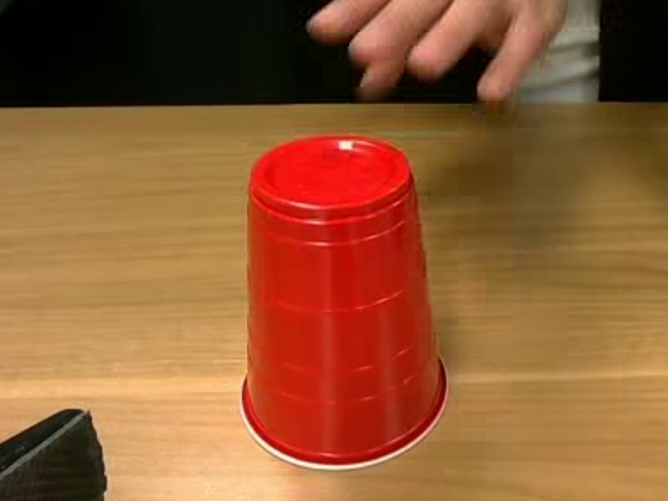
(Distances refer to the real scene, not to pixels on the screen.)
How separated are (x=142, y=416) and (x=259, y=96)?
0.449 meters

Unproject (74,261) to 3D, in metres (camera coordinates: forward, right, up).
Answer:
(0.419, -0.154, -0.006)

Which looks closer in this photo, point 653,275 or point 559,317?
point 559,317

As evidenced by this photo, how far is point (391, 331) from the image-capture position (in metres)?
0.259

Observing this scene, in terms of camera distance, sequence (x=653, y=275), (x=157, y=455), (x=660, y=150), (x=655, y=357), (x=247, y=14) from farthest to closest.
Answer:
1. (x=247, y=14)
2. (x=660, y=150)
3. (x=653, y=275)
4. (x=655, y=357)
5. (x=157, y=455)

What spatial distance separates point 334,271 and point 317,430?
0.072 m

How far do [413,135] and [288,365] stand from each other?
0.328 meters

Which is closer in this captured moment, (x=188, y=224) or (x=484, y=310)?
(x=484, y=310)

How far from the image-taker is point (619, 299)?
1.168 feet

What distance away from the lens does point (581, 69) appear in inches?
24.05

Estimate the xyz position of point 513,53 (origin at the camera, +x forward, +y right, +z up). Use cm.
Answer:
(30.3, 8.5, 9.3)

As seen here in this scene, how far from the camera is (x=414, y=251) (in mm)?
258

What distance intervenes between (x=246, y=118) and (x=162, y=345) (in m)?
0.296

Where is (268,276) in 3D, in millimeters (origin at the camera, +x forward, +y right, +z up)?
(253, -24, -10)

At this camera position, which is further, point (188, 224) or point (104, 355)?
point (188, 224)

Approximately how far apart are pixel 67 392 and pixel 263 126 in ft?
1.014

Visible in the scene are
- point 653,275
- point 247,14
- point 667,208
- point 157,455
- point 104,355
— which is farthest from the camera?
point 247,14

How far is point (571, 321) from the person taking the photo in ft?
1.128

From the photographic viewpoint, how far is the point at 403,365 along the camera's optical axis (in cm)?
26.9

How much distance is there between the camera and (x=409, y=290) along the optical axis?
0.854ft

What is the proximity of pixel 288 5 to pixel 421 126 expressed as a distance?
19.3cm

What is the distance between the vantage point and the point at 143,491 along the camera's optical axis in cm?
27.7

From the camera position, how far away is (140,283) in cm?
39.4
